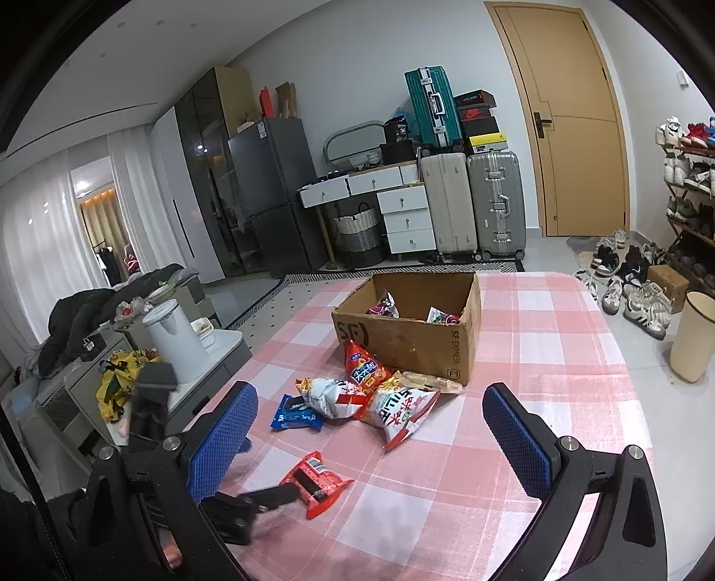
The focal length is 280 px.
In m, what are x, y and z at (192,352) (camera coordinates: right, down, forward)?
(-0.563, 0.144, 0.731)

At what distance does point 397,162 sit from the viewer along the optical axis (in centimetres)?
186.7

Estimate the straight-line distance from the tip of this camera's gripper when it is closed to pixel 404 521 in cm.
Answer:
20.7

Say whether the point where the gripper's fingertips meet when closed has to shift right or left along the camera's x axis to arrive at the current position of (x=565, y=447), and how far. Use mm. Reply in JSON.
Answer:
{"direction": "right", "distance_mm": 59}

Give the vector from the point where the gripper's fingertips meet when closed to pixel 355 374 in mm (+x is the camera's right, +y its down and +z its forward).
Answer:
(-22, 60, 256)

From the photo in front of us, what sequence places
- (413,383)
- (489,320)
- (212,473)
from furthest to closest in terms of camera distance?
(489,320) > (413,383) > (212,473)

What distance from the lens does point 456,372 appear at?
0.358m

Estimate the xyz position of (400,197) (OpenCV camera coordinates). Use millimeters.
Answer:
(232, -831, 1951)

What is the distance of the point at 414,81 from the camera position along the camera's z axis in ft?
4.874

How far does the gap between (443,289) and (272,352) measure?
1.251ft

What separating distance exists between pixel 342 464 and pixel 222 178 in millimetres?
2910

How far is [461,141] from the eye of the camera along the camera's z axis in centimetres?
165.2

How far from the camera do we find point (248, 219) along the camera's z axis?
247.0cm

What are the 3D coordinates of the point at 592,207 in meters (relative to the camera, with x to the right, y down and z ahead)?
(2.001, -0.894, 1.725)

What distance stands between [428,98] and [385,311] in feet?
6.199

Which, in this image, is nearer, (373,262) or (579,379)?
(579,379)

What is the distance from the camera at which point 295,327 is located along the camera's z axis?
0.647m

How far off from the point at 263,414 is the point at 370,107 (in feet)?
8.173

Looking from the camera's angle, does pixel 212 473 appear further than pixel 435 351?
No

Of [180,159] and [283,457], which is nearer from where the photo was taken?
[283,457]

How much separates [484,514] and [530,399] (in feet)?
0.558

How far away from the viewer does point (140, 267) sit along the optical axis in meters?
2.562

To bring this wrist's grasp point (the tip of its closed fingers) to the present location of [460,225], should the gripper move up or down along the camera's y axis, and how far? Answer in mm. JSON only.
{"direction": "up", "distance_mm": 646}

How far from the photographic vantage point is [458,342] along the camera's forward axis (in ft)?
1.087

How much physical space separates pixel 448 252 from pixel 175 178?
3.185m

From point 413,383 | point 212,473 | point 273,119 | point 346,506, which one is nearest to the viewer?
point 212,473

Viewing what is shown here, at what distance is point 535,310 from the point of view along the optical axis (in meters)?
0.474
